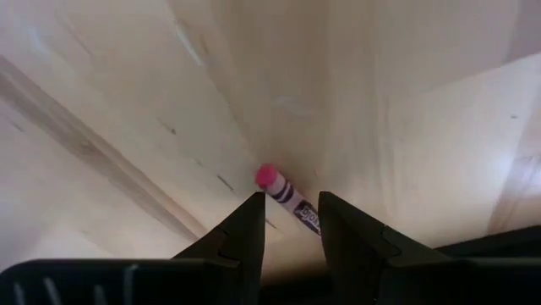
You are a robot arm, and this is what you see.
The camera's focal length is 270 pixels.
**Question:** What depth does the camera see the spot at pixel x=280, y=72 at (inches)? Answer in JSON.
**Answer:** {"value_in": 3.0}

**Question:** How far is the spot at pixel x=129, y=228 from where the picture was taken (inches)? Answer in JSON.
**Answer:** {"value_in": 4.8}

**Question:** Camera-to-spot at pixel x=292, y=187 range (inches)? Answer in JSON.
**Answer:** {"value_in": 4.3}

**Question:** For this image, is the camera closer to the spot at pixel x=301, y=160 or not, when compared with the spot at pixel x=43, y=41? Answer in JSON.
**Answer:** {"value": false}

**Question:** depth of the spot at pixel x=242, y=114 relative to the spot at pixel x=131, y=18, how much more
Answer in inches. Answer in JSON.
**Answer:** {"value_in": 0.8}

